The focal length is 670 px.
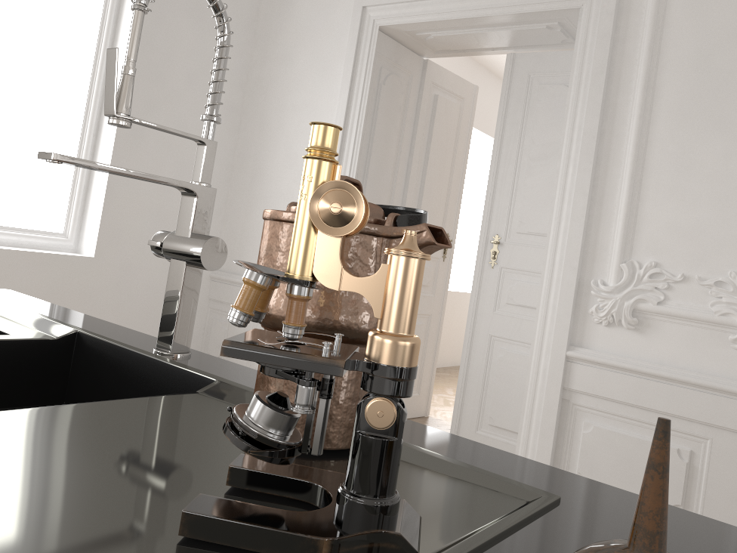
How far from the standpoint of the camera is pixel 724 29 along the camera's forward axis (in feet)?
9.04

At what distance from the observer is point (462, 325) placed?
7486 mm

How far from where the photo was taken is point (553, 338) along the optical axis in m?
3.07

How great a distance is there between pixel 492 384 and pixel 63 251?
101 inches

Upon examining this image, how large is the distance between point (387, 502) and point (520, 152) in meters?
3.61

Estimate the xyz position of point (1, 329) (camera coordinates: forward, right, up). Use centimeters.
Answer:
(107, -58, -8)

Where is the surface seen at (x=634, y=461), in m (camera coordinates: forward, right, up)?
(2.87, 1.12, -0.77)

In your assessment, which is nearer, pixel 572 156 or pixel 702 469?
pixel 702 469

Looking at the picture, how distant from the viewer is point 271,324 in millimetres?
671

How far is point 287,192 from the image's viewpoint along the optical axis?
4.15 m

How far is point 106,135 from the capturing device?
12.4 ft

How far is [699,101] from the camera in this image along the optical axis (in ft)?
9.19

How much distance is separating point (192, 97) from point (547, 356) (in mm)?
2632

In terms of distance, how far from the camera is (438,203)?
180 inches

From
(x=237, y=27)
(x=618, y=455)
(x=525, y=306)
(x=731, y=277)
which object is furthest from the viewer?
(x=237, y=27)

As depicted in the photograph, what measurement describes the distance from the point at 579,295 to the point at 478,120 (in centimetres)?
444

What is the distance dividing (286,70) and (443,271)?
1.76 meters

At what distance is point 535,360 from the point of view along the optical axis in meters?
3.16

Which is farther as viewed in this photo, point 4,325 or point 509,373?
point 509,373

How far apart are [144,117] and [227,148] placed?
2.17 ft

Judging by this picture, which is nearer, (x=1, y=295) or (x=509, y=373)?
(x=1, y=295)

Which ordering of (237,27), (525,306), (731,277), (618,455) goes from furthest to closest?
(237,27) → (525,306) → (618,455) → (731,277)

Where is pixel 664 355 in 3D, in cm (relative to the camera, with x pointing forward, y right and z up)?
(284, 125, -33)
